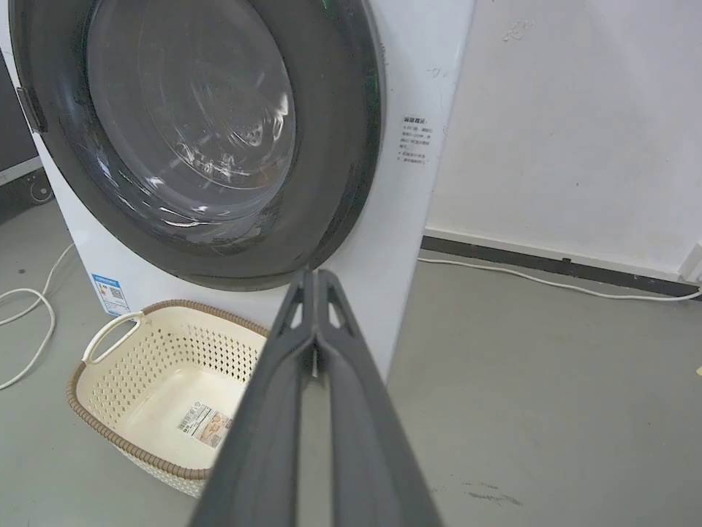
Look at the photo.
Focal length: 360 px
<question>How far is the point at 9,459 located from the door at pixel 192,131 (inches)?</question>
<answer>They're about 23.5 in apart.</answer>
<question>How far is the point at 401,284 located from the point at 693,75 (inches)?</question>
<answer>They're about 29.8 in apart.</answer>
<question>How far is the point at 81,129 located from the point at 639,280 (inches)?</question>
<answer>They're about 48.7 in apart.</answer>
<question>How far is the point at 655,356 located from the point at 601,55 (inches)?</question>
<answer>They're about 24.8 in apart.</answer>
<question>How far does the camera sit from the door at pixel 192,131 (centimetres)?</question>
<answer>The door at pixel 192,131 sits about 46.9 cm away.</answer>
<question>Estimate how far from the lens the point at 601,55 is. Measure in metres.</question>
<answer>Looks like 0.743 m.</answer>
